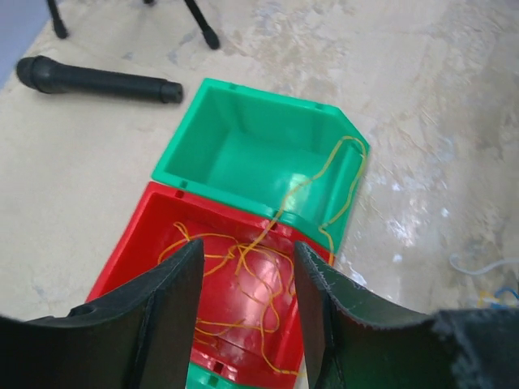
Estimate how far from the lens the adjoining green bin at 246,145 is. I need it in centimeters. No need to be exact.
37 cm from the camera.
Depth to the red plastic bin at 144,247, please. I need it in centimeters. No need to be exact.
The red plastic bin at 144,247 sits about 29 cm away.
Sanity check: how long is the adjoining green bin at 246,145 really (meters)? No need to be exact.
I'd put the adjoining green bin at 246,145 at 0.17 m.
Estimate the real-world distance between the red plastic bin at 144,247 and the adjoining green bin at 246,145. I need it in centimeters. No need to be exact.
I get 16 cm.
